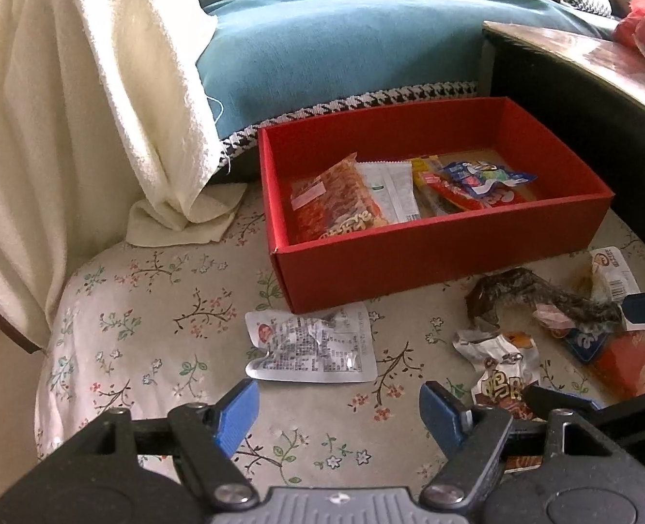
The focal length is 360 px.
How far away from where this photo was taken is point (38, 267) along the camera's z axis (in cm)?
32.5

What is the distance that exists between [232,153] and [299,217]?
10.1cm

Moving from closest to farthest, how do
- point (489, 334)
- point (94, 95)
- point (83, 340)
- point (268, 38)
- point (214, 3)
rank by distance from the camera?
point (489, 334)
point (94, 95)
point (83, 340)
point (268, 38)
point (214, 3)

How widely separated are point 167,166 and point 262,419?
0.227 metres

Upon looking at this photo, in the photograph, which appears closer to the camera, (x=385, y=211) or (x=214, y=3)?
(x=385, y=211)

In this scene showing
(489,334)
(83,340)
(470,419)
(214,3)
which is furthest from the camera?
(214,3)

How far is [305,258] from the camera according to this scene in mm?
227

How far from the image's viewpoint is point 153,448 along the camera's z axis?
0.081 metres

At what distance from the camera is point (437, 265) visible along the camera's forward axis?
10.09 inches

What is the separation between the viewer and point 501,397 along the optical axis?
0.631ft

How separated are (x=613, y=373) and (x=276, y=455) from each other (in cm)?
24.7

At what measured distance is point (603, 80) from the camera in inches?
9.28

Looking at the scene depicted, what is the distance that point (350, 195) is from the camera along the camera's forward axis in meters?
0.298

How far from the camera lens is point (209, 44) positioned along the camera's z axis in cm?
36.6

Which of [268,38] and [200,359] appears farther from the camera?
[268,38]

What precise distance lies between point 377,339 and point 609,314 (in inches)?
7.01

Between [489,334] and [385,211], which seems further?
[385,211]

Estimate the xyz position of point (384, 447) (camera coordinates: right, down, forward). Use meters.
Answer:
(0.038, 0.114, 0.199)

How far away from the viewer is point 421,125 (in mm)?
362

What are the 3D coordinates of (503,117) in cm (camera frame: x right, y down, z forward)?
(20.7, -17.5, 35.9)

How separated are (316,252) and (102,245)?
0.942 feet

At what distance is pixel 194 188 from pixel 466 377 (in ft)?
0.861

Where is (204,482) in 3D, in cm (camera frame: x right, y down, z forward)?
(-2.4, 4.3, 5.9)
